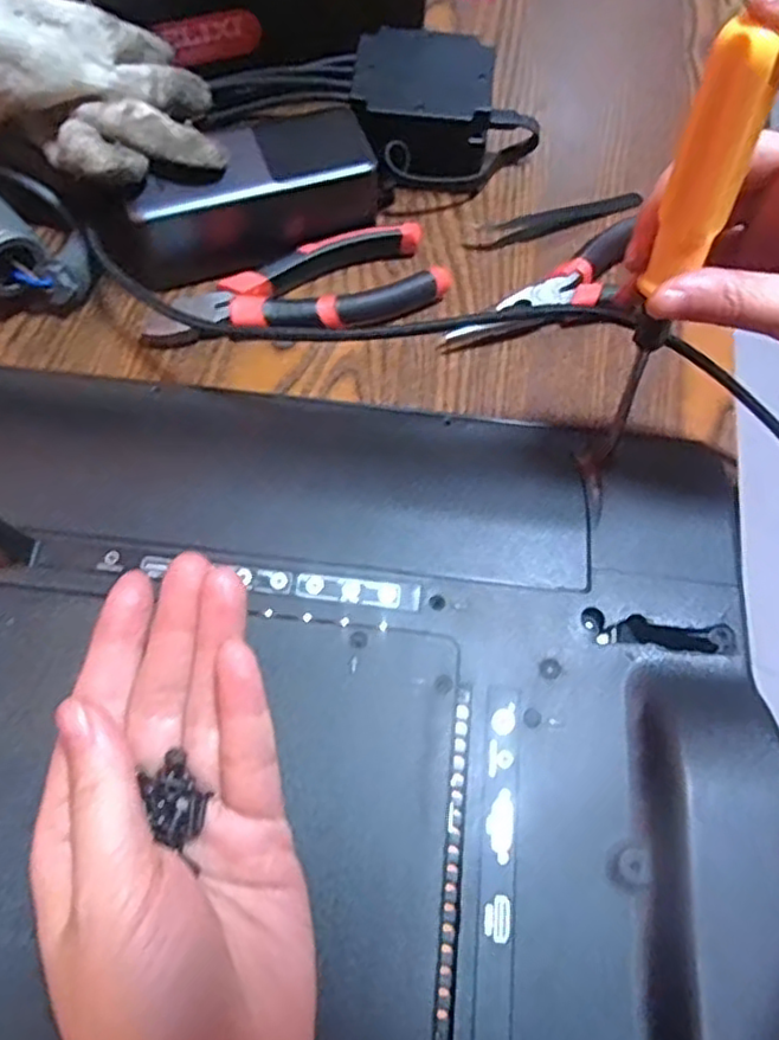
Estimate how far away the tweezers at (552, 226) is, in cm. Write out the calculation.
Edge pixels: (463, 245), (640, 204)
Real size across the view ≈ 10.7 cm
Size in the image = √((640 − 463)² + (245 − 204)²) = 182 px
Focal length ≈ 750 px
Distance from the camera = focal length × real size ÷ size in the image = 750 × 10.7 ÷ 182 = 44.1 cm
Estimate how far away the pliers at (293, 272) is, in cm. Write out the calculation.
Edge pixels: (146, 321), (449, 270)
Real size across the view ≈ 16.4 cm
Size in the image = √((449 − 146)² + (321 − 270)²) = 307 px
Distance from the camera = focal length × real size ÷ size in the image = 750 × 16.4 ÷ 307 = 40.1 cm
